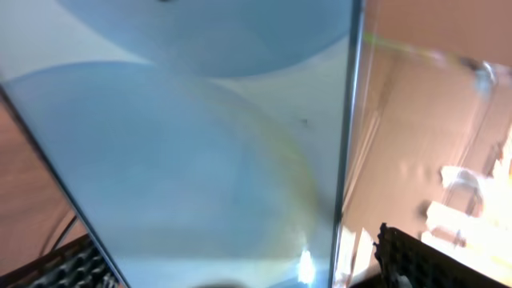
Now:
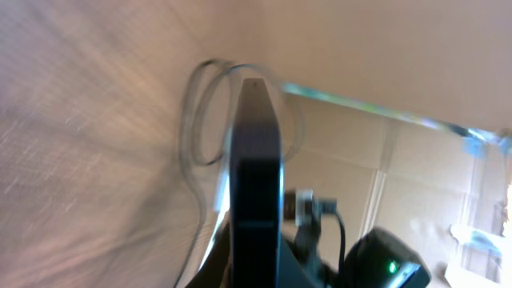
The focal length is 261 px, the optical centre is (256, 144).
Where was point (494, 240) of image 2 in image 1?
[480, 179]
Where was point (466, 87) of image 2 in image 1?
[494, 16]
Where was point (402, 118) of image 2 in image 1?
[407, 49]
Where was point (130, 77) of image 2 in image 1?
out of view
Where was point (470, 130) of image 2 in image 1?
[484, 63]
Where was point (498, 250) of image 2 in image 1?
[481, 187]
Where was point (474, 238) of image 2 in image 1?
[461, 177]
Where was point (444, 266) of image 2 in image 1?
[427, 203]
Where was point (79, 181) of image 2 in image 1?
out of view
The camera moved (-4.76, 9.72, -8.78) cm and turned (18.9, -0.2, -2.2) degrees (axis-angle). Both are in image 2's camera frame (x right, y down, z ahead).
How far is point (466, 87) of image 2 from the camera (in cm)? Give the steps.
In image 1: (494, 16)
Lens distortion: small
Corrected for the turn = (494, 16) rotated by (-18.9, 0.2, 2.2) degrees = (477, 119)
Disparity in y = 119 - 87 = 32 px
Pixels from centre = 119 - 144 = -25 px
Depth = (focal length × move down - pixels from centre × move ahead) / disparity = (261 × 9.72 - (-25) × (-8.78)) / 32 = (2536.92 - 219.5) / 32 = 2317.42 / 32 = 72.4 cm
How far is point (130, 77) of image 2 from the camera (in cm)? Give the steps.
In image 1: out of view, so can't triangulate
Estimated depth ≈ 24.5 cm
